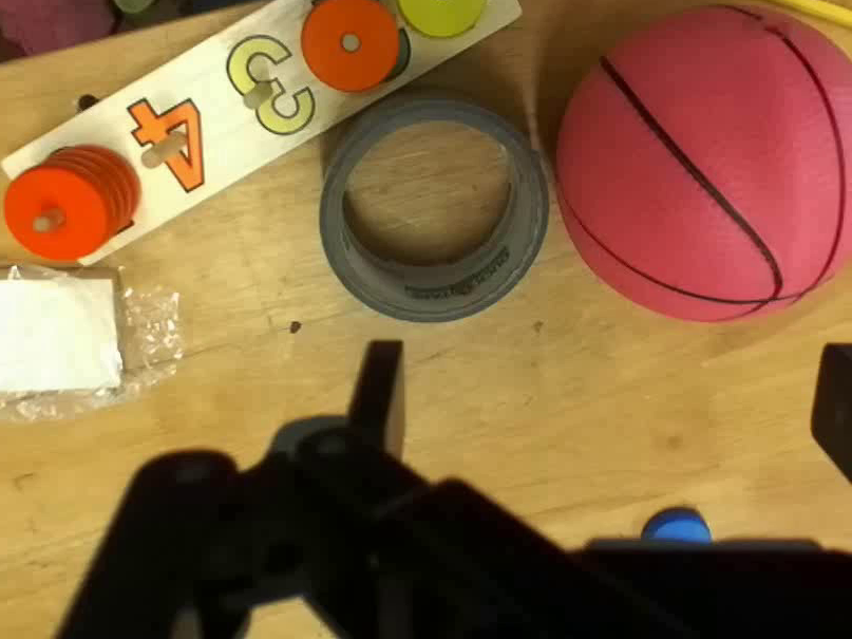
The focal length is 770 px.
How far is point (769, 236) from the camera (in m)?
0.25
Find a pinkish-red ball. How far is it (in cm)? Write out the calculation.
Position in the image: (722, 165)
Endpoints: (651, 26), (789, 302)
Apparent span = sqrt((789 - 651)^2 + (302 - 26)^2) = 309 px
True span ≈ 10.6 cm
Depth = focal length * true span / apparent span = 770 * 10.6 / 309 = 26.4 cm
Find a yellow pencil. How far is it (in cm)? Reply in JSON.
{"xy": [821, 7], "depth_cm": 33.7}
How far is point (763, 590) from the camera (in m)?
0.09
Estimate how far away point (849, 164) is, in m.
0.25
